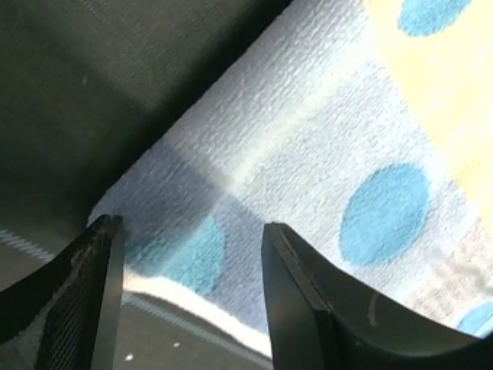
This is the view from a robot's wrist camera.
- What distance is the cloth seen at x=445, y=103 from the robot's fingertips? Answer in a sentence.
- The separation between the fingertips and the cloth seen at x=445, y=103 measures 11.1 cm.
